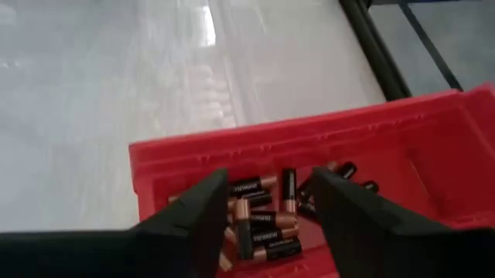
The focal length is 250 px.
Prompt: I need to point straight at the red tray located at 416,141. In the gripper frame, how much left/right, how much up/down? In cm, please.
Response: Shift 17.4 cm to the right and 4.4 cm down.

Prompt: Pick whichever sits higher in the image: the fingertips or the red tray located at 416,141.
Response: The red tray located at 416,141 is higher in the image.

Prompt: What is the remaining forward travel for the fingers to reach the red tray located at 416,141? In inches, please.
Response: Roughly 6.2 in.

